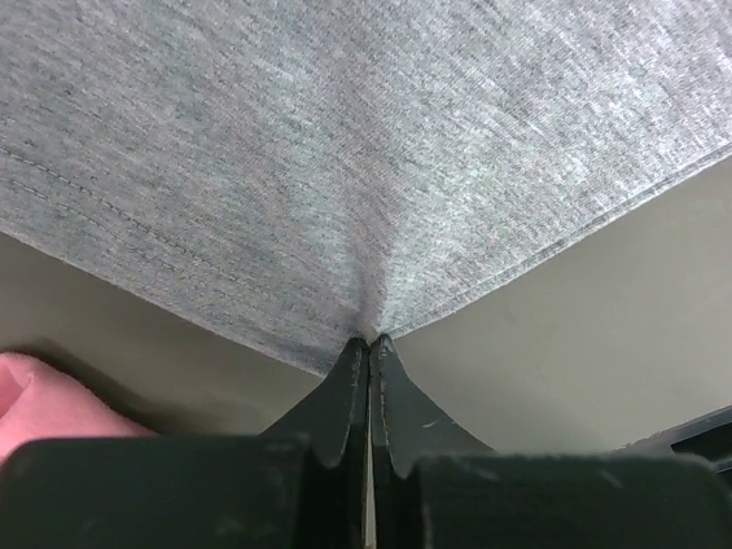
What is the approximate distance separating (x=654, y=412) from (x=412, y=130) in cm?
14.8

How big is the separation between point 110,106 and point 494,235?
0.09 meters

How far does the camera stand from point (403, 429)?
0.08 metres

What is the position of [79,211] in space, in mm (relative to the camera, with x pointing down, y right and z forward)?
(-14, -66, 116)

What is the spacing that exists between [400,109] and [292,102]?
2.2 cm

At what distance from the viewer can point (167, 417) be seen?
17.7cm

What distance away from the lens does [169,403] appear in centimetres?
17.1

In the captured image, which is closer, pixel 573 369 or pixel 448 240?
pixel 448 240

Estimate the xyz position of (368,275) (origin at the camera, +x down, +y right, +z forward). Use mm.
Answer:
(0, 1, 131)

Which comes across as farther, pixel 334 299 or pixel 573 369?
pixel 573 369

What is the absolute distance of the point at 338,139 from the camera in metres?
0.11

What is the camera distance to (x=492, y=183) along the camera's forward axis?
0.371 ft

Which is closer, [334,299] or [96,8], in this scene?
[96,8]

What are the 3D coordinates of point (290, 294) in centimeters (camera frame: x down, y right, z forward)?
(0.5, -2.0, 13.7)

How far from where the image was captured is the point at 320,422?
0.275 ft

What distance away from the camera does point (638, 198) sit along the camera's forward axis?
0.12 meters

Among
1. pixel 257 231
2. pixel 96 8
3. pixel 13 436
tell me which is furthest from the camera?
pixel 13 436

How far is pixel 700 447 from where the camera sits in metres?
0.20

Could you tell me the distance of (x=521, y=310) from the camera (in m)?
0.14

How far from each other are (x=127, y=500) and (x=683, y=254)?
0.14 metres

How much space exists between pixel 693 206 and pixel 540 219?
0.118 ft

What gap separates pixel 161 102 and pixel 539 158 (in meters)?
0.08

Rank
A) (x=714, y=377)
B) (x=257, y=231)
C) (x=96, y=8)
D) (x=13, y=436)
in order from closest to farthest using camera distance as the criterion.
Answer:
(x=96, y=8) < (x=257, y=231) < (x=13, y=436) < (x=714, y=377)
